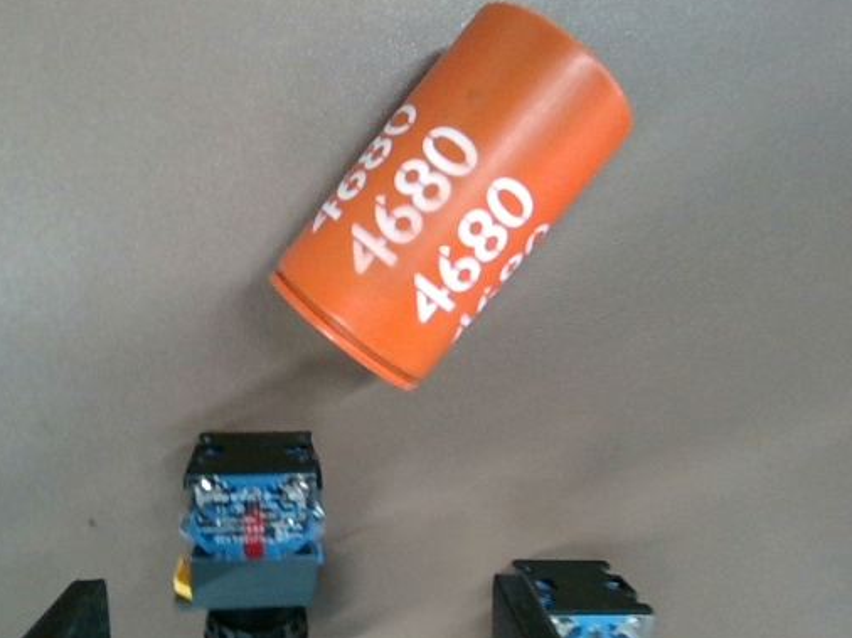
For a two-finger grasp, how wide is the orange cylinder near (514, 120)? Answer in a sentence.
The orange cylinder near (514, 120) measures 1.7 in across.

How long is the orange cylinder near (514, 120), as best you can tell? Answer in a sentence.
Taking its longest dimension, the orange cylinder near (514, 120) measures about 3.1 in.

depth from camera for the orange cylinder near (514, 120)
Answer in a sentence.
Looking through the camera, the orange cylinder near (514, 120) is about 5.3 in away.

